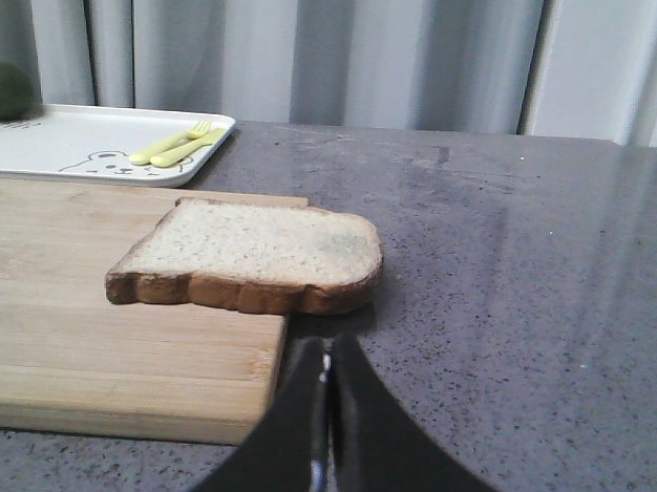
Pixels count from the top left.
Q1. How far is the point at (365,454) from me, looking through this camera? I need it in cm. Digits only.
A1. 7.0

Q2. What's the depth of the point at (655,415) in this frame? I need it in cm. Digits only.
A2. 23.6

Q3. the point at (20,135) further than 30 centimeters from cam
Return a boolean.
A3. true

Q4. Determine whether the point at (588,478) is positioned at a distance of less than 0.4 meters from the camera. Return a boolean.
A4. true

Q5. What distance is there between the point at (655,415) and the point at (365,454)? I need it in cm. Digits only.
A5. 22.4

